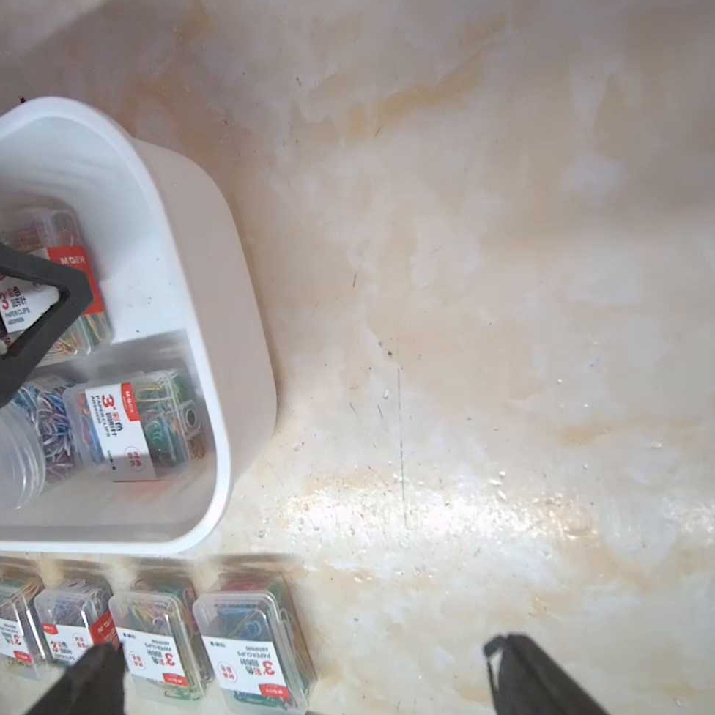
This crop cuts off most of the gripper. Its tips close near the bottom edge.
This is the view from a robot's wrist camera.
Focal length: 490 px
Does the white storage box near <58, 153> sit on the left-hand side of the gripper in this picture? Return a boolean.
Answer: True
wrist camera: gripper needs up or down to point at the white storage box near <58, 153>?
Answer: up
